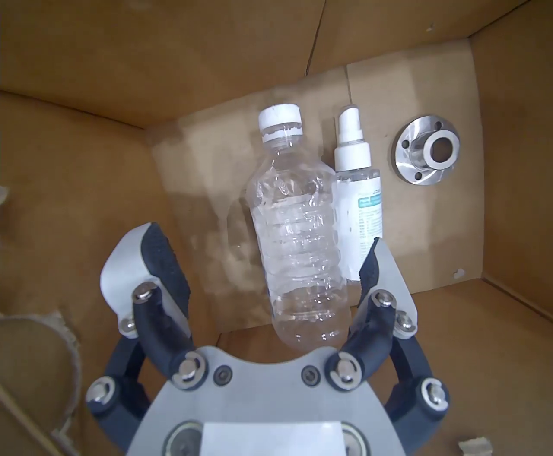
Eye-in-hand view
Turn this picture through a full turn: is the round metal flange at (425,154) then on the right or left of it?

right

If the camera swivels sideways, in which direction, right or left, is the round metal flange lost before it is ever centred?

left

